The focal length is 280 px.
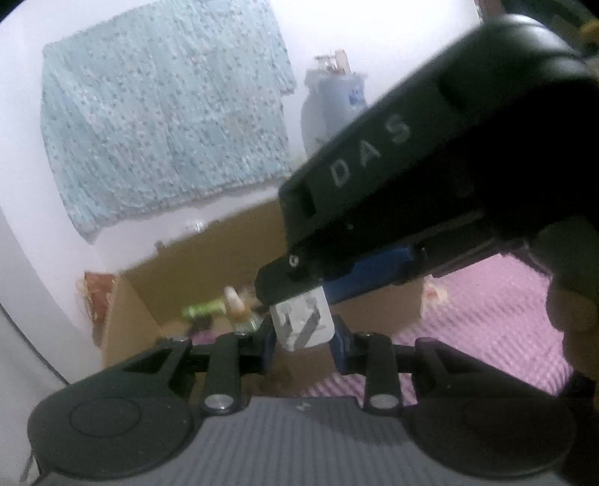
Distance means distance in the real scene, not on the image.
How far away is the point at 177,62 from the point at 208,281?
1.32 metres

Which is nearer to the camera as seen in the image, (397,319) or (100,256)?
(397,319)

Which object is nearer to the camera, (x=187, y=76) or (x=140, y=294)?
(x=140, y=294)

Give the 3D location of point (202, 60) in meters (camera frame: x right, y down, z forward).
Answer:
(-0.519, -0.993, 1.136)

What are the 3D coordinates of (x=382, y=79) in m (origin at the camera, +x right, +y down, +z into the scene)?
(0.524, -1.140, 1.537)

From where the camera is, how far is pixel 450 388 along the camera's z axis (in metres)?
0.06

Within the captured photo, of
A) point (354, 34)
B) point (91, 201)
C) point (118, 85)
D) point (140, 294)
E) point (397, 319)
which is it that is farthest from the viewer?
point (354, 34)

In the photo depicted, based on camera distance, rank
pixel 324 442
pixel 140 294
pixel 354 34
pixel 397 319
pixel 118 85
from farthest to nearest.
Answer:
pixel 354 34
pixel 118 85
pixel 140 294
pixel 397 319
pixel 324 442

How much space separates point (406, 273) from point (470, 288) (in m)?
0.26

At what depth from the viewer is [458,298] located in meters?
0.30

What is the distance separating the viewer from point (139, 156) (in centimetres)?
119.2

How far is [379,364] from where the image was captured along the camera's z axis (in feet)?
0.26

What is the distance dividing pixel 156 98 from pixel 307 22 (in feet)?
3.13

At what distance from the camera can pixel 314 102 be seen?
146.6 cm

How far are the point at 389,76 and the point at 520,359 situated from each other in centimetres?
188.8

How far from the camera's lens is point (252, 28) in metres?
1.15

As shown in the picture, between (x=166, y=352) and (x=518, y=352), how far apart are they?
0.30 meters

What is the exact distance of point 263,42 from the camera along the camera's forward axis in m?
1.22

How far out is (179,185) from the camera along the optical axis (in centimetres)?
134.9

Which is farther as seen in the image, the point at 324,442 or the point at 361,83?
the point at 361,83

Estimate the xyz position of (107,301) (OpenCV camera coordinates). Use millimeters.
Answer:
(-741, 188, 868)

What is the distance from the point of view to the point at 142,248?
137.7 cm

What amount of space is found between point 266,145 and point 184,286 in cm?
125.4
